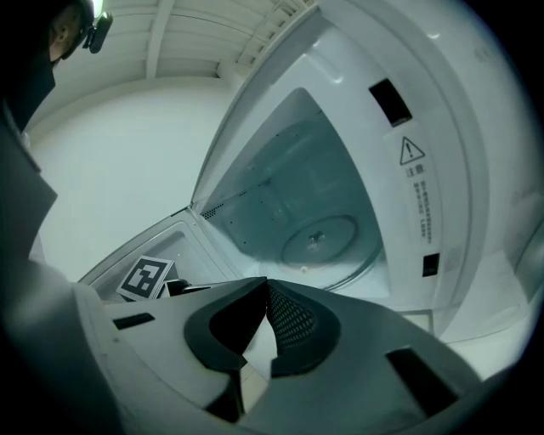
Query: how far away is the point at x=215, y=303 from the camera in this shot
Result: I'd estimate 6.1cm.
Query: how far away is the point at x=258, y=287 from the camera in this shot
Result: I'd estimate 8.7cm.
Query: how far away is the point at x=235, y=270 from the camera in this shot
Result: I'd estimate 26.3cm.
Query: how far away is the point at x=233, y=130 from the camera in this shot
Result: I'd estimate 9.3cm.
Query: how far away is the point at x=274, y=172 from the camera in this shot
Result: I'd estimate 34.8cm.
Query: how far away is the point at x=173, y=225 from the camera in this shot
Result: I'd estimate 21.8cm.
